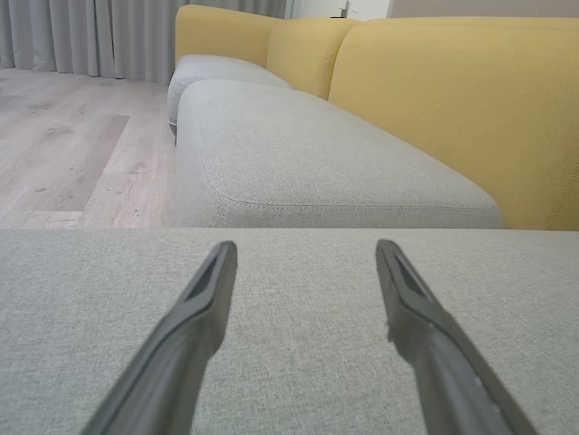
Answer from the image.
The yellow backrests at (x=520, y=117) is at a depth of twenty-five inches.
From the lens, point (x=313, y=416) is about six inches away.
Out of point (x=185, y=45) and point (x=278, y=67), the one further from the camera is point (x=185, y=45).
Of the pair point (x=66, y=125) and point (x=423, y=16), the one farther out is point (x=66, y=125).
Subtracting the depth of point (x=260, y=364) from that of point (x=196, y=173) gives sixteen inches.
Measured point to point, the yellow backrests at (x=520, y=117) and point (x=196, y=173) are twenty-four inches apart.
